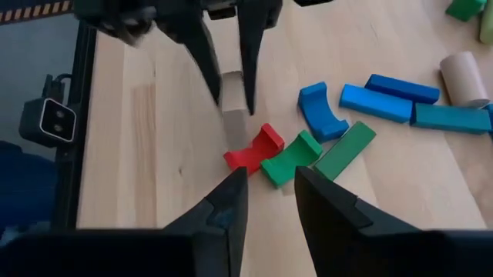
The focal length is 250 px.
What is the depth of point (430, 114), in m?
0.271
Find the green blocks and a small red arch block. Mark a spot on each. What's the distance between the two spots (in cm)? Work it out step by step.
Green blocks: pixel (303, 152), depth ≈ 26.9 cm
Small red arch block: pixel (254, 148), depth ≈ 28.0 cm
Difference in the image plane ≈ 5.2 cm
Depth difference = 28.0 - 26.9 = 1.1 cm
Total distance = sqrt(difference in the image plane^2 + depth difference^2) = sqrt(5.2^2 + 1.1^2) = 5.3 cm
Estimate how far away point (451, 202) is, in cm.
25.2
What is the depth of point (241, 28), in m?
0.163
